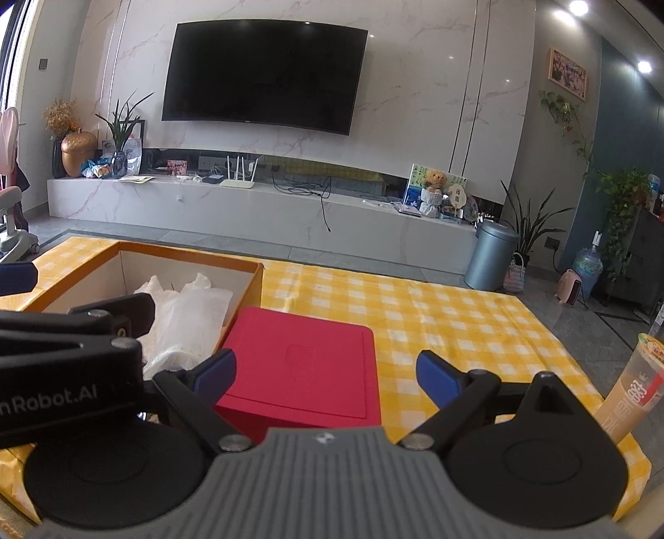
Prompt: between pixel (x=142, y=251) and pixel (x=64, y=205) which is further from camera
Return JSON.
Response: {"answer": "pixel (x=64, y=205)"}

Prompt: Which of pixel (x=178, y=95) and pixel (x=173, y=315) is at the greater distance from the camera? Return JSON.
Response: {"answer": "pixel (x=178, y=95)"}

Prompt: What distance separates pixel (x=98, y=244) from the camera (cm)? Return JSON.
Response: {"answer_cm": 52.9}

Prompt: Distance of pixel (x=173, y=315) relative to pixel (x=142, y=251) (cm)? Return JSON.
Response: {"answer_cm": 12.7}

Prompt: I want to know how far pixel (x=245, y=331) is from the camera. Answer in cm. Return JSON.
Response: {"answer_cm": 22.5}

